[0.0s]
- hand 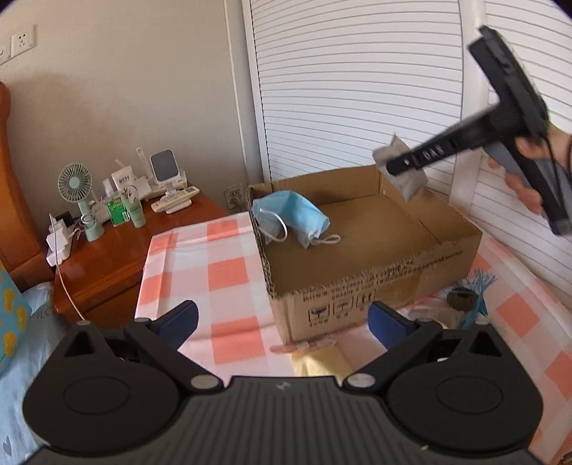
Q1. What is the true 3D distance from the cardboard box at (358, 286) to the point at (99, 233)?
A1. About 679 mm.

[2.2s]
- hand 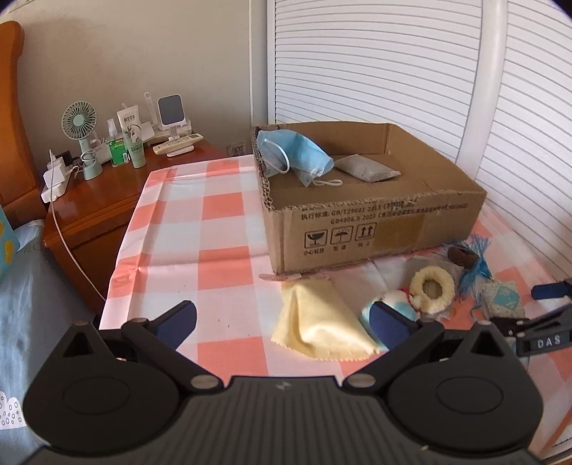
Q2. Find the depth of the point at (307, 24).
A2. About 620 mm.

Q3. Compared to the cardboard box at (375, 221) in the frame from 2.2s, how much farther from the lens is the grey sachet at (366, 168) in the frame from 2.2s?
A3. About 134 mm.

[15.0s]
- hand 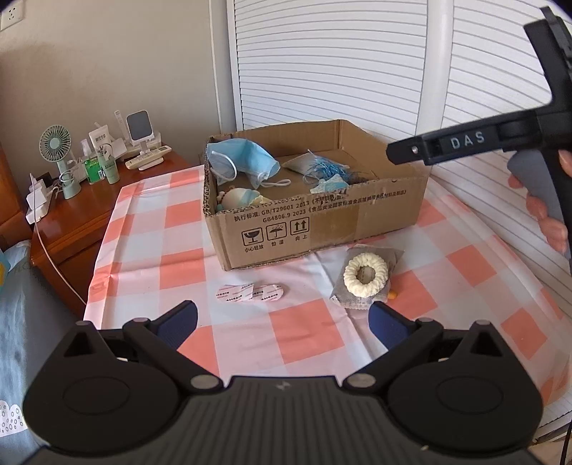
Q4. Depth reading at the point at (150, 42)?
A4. About 645 mm.

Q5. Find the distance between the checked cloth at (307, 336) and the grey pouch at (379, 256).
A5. About 102 mm.

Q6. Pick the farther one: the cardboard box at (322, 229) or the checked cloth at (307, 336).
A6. The cardboard box.

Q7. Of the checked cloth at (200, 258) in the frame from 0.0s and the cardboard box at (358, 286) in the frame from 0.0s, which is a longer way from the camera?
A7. The checked cloth.

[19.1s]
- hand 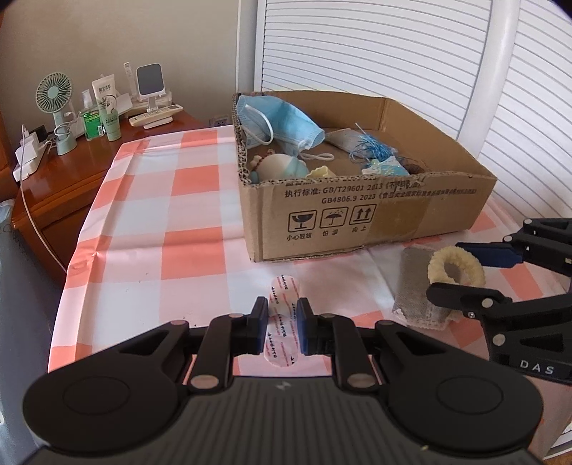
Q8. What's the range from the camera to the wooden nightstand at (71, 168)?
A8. About 423 mm.

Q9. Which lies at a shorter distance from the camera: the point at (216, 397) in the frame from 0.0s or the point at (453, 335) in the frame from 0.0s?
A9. The point at (216, 397) in the frame from 0.0s.

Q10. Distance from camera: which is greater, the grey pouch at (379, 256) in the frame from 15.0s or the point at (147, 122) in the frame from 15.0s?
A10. The point at (147, 122) in the frame from 15.0s.

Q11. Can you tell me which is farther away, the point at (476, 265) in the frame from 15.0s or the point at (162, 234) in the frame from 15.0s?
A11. The point at (162, 234) in the frame from 15.0s.

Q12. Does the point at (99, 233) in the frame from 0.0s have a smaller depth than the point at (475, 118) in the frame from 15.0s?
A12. No.

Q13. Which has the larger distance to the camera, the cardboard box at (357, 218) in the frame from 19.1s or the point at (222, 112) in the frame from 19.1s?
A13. The point at (222, 112) in the frame from 19.1s.

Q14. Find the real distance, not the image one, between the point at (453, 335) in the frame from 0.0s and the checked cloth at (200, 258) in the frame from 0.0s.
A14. About 372 mm.

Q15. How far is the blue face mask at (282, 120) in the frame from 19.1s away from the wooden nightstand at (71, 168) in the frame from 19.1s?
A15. About 463 mm.

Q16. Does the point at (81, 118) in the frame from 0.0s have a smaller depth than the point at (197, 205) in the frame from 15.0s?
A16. No.

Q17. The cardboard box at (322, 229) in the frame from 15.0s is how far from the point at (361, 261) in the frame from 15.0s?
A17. About 57 mm.

